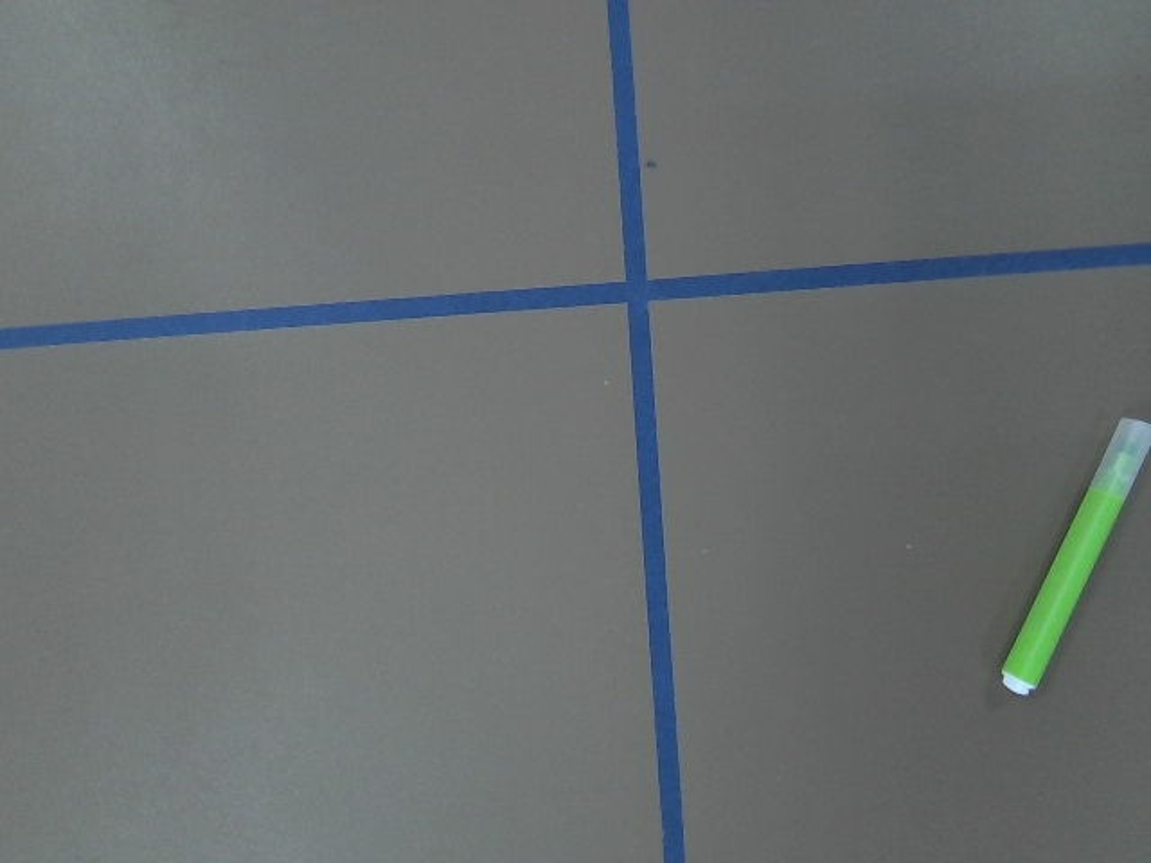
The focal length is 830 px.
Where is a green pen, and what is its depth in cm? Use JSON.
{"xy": [1074, 583], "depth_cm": 38.0}
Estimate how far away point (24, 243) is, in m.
0.412
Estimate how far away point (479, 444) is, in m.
0.404
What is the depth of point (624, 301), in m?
0.400
